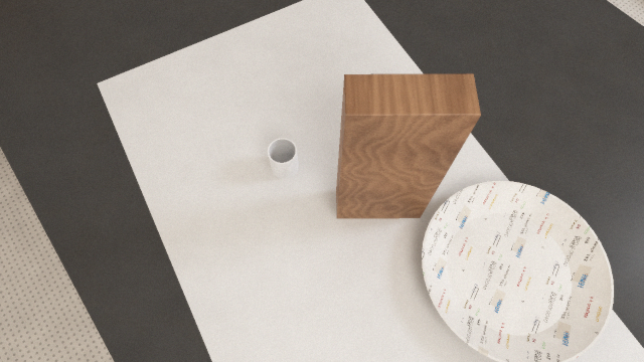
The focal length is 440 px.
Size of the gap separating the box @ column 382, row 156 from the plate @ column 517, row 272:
0.012m
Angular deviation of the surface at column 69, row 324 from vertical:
90 degrees
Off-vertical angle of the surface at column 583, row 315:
57 degrees
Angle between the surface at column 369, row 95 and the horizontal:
0 degrees
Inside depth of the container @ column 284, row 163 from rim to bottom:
0.038m
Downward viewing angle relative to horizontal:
65 degrees
